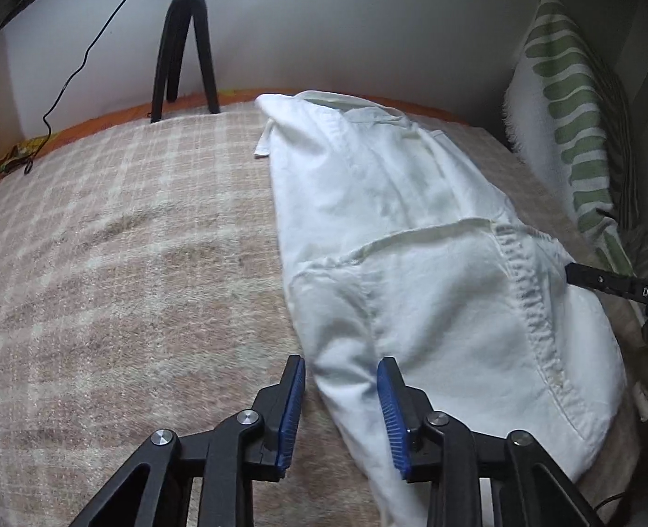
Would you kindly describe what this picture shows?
A white garment lies on a checked brown cover, with black gripper jaws with blue pads in front of it and a green and white striped fabric item to the right.
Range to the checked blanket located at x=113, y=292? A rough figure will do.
14 cm.
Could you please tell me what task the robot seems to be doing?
Folding or handling a garment
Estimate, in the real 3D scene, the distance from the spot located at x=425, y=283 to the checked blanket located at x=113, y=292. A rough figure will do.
18 cm.
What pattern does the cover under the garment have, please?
A checked pattern
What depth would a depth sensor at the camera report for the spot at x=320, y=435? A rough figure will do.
11 cm.
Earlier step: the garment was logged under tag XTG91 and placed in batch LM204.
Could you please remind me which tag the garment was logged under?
XTG91
